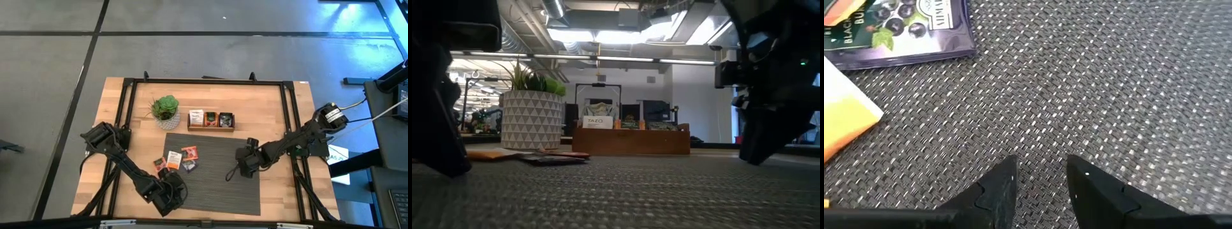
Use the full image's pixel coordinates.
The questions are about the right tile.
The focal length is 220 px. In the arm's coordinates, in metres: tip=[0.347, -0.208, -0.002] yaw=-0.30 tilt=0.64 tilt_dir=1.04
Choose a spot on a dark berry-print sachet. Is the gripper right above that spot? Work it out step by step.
Dark berry-print sachet: pixel (910, 27)
Going straight down, the gripper lands at: (1030, 166)
Offset right in the image ~ -0.070 m
Offset up in the image ~ 0.076 m
Image right, in the arm's axes = (cos(yaw), sin(yaw)) = (cos(-0.30), sin(-0.30)) = (0.955, -0.296)
Image up, in the arm's axes = (-sin(yaw), cos(yaw)) = (0.296, 0.955)
Move = offset right * image right + offset up * image up = -0.070 * (0.955, -0.296) + 0.076 * (0.296, 0.955) = (-0.044, 0.093) m
New position = tip + move = (0.347, -0.208) + (-0.044, 0.093) = (0.303, -0.115) m
Length of the move = sqrt((-0.044)**2 + 0.093**2) = 0.103 m
Lined up (within 0.02 m)? 0.103 >= 0.02, so no
